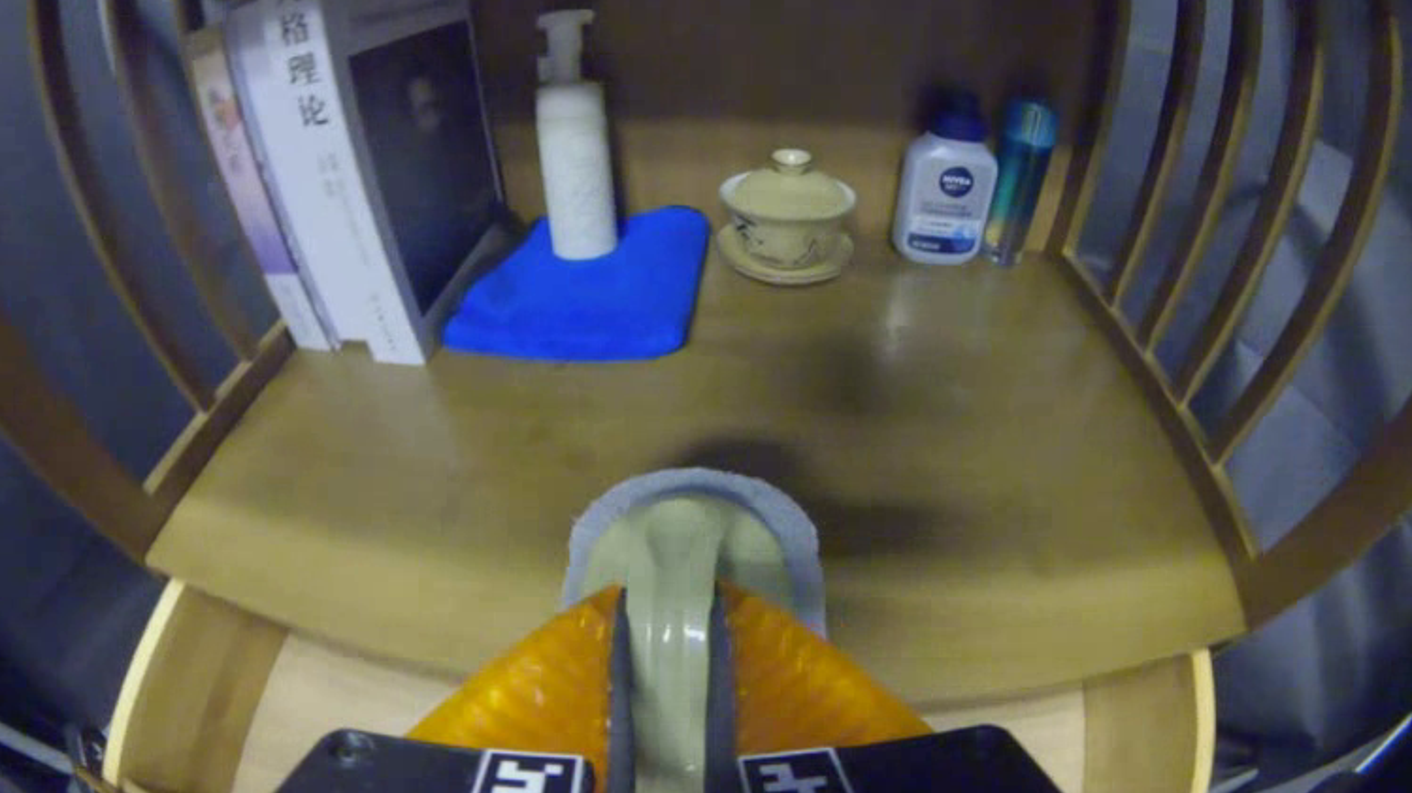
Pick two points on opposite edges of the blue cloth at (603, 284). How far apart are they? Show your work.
Real size ≈ 12.9 cm
Edge pixels: (474, 284), (698, 284)
Size in the image = 698 − 474 = 224 px
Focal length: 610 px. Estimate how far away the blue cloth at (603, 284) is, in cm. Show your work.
Distance = focal length × real size ÷ size in the image = 610 × 12.9 ÷ 224 = 35.1 cm
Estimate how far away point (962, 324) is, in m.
0.32
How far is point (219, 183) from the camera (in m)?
0.25
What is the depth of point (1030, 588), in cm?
18.7
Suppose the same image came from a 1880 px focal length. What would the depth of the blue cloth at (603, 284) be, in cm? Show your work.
Distance = focal length × real size ÷ size in the image = 1880 × 12.9 ÷ 224 = 108.3 cm
